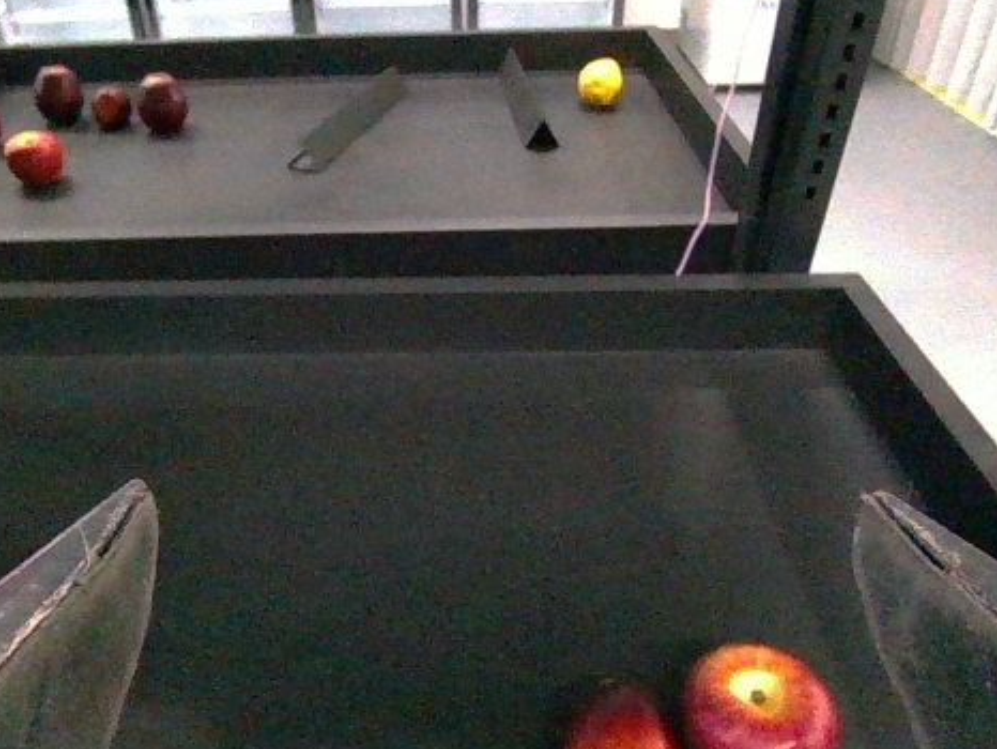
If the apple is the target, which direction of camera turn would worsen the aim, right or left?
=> Left
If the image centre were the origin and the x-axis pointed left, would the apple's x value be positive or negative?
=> Negative
